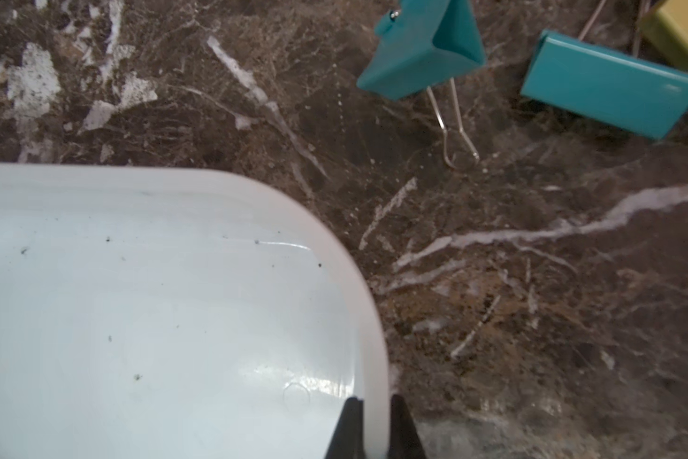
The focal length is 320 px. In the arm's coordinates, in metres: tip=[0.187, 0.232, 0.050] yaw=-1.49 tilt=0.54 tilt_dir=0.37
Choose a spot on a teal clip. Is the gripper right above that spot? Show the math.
Teal clip: pixel (426, 45)
Where the gripper would land: (388, 367)
Offset right in the image ≈ 0.016 m
Offset up in the image ≈ 0.101 m
Image right, in the arm's axes = (cos(yaw), sin(yaw)) = (cos(-1.49), sin(-1.49)) = (0.081, -0.997)
Image up, in the arm's axes = (-sin(yaw), cos(yaw)) = (0.997, 0.081)
Move = offset right * image right + offset up * image up = 0.016 * (0.081, -0.997) + 0.101 * (0.997, 0.081) = (0.102, -0.008) m
New position = tip + move = (0.187, 0.232) + (0.102, -0.008) = (0.289, 0.224) m
Length of the move = sqrt(0.102^2 + (-0.008)^2) = 0.102 m
Lined up (within 0.02 m)? 0.102 >= 0.02, so no
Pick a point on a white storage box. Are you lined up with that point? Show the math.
White storage box: pixel (117, 319)
Where the gripper would land: (388, 367)
Offset right in the image ≈ -0.129 m
Offset up in the image ≈ 0.016 m
Image right, in the arm's axes = (cos(yaw), sin(yaw)) = (cos(-1.49), sin(-1.49)) = (0.081, -0.997)
Image up, in the arm's axes = (-sin(yaw), cos(yaw)) = (0.997, 0.081)
Move = offset right * image right + offset up * image up = -0.129 * (0.081, -0.997) + 0.016 * (0.997, 0.081) = (0.006, 0.130) m
New position = tip + move = (0.187, 0.232) + (0.006, 0.130) = (0.193, 0.362) m
Length of the move = sqrt(0.006^2 + 0.130^2) = 0.130 m
Lined up (within 0.02 m)? 0.130 >= 0.02, so no
